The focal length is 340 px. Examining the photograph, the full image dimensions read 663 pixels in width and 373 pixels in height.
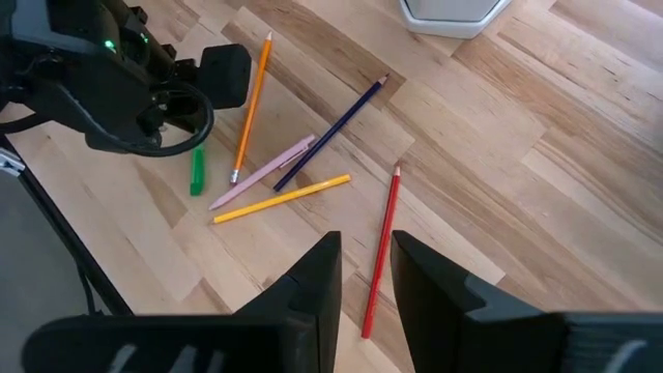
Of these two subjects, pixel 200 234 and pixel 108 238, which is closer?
pixel 200 234

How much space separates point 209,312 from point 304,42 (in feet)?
1.047

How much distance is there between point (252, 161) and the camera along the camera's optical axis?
0.379m

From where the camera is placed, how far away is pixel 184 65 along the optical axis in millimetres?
268

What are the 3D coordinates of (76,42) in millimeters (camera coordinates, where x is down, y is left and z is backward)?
(-74, 134, -170)

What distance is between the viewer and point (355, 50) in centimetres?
36.9

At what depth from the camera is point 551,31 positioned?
323 mm

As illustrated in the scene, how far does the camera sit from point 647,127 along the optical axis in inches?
11.54

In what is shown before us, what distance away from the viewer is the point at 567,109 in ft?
1.018

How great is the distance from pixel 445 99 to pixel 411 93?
1.37 inches

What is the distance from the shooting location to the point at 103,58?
0.177 m

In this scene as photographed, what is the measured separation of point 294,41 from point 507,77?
0.232 meters

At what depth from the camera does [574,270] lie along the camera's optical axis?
0.952 ft

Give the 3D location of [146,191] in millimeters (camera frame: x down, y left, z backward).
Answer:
(5, 233, -407)

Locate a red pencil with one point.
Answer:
[382, 249]

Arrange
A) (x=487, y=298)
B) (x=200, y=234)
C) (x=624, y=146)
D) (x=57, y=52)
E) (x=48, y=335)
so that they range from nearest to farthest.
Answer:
(x=48, y=335) → (x=487, y=298) → (x=57, y=52) → (x=624, y=146) → (x=200, y=234)

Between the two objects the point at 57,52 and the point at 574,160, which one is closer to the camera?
the point at 57,52
